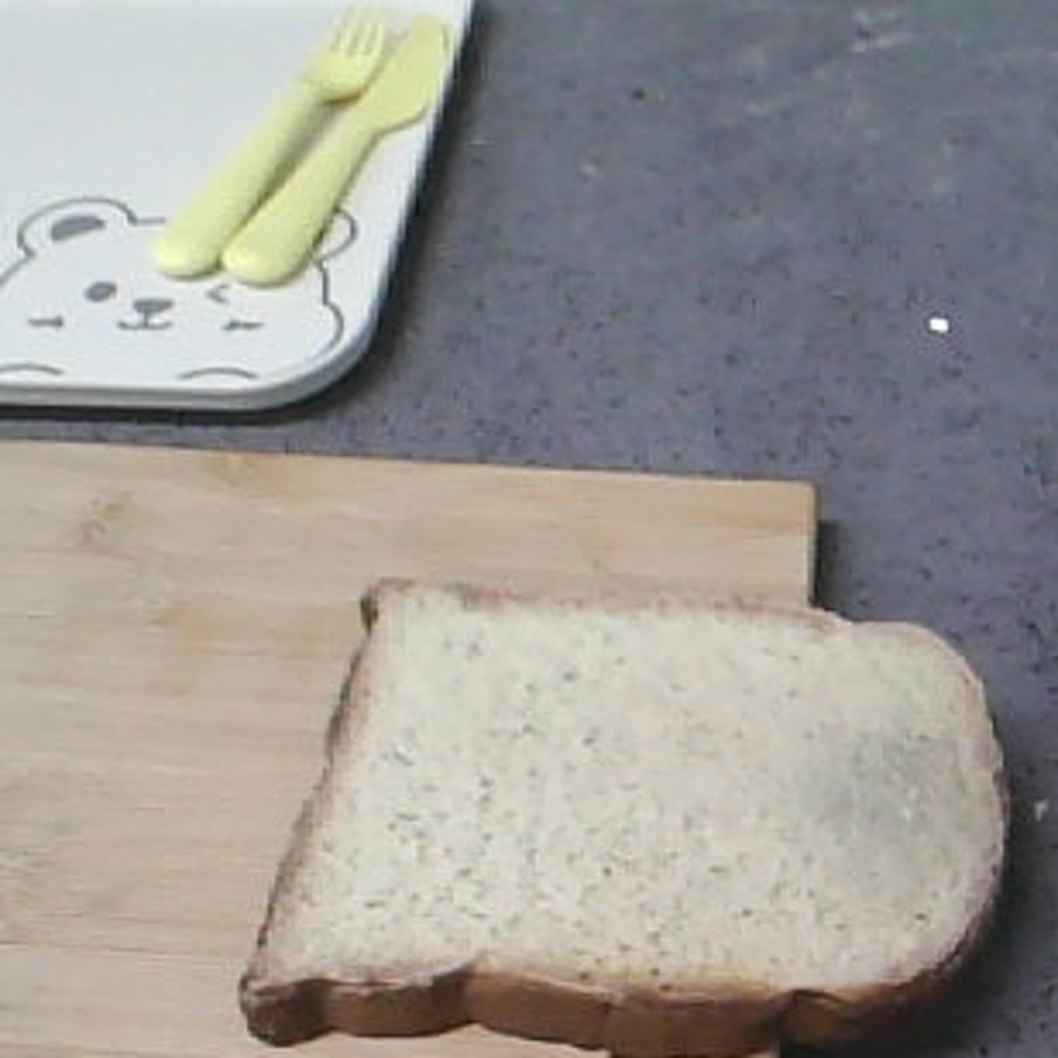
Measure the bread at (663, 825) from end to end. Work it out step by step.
True size ≈ 13.4 cm
Edges: (303, 811), (1000, 839)
Apparent size = √((1000 − 303)² + (839 − 811)²) = 698 px
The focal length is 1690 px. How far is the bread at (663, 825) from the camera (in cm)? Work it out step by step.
Distance from the camera = focal length × true size / apparent size = 1690 × 13.4 / 698 = 32.4 cm
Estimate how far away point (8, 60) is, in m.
0.596
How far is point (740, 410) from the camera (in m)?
0.464
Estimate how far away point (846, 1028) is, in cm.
30.6
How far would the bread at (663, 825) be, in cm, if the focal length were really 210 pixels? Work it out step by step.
Distance from the camera = focal length × true size / apparent size = 210 × 13.4 / 698 = 4.0 cm
